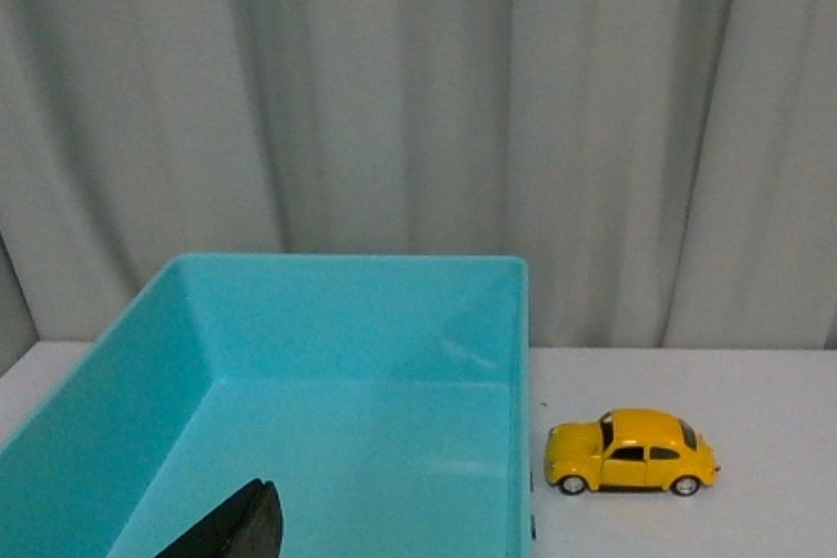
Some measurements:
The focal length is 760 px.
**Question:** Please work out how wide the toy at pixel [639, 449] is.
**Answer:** 4.8 centimeters

